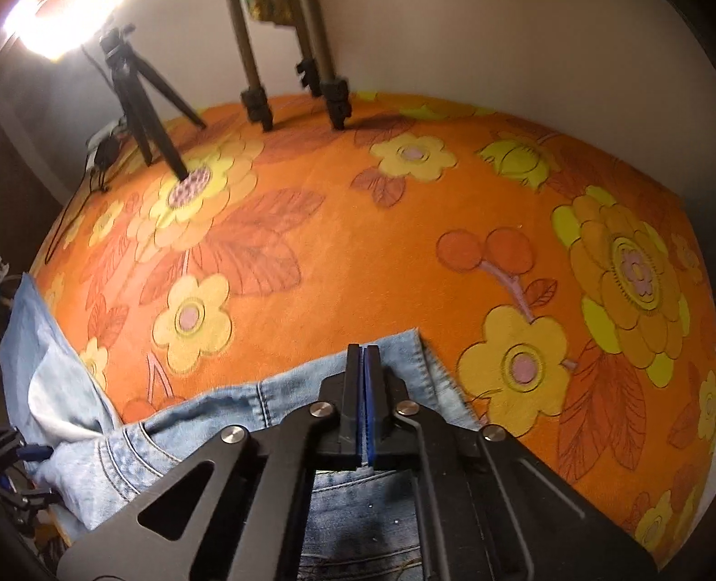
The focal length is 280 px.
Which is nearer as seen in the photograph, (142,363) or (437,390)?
(437,390)

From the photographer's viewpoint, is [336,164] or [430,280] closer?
[430,280]

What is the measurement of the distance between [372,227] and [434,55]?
0.204 m

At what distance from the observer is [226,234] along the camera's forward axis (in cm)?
18.7

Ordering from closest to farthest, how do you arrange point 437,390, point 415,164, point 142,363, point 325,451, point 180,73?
point 325,451 < point 437,390 < point 142,363 < point 415,164 < point 180,73

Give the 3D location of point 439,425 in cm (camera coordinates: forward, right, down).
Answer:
(7.4, 2.4, 4.0)

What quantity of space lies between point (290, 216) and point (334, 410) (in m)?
0.141

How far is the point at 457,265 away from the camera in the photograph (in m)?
0.154

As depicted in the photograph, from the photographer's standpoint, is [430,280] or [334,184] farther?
[334,184]

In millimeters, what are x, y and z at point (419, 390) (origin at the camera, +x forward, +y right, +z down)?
(124, 28, 47)

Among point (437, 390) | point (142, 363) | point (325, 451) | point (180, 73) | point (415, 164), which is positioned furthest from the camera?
point (180, 73)

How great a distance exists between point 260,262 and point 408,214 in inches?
3.89

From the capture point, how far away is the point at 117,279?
190mm

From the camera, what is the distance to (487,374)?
0.125 meters

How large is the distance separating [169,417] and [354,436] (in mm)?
126

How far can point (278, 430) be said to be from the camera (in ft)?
0.247

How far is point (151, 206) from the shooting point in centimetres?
22.7

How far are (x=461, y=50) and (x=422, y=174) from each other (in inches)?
6.02

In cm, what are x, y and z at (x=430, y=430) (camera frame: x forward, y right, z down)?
(7.2, 2.1, 4.0)

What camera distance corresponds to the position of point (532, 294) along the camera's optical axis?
140 mm

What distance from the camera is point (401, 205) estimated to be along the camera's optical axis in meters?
0.178

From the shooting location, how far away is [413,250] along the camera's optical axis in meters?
0.161

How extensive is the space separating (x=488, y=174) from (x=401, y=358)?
5.99 inches
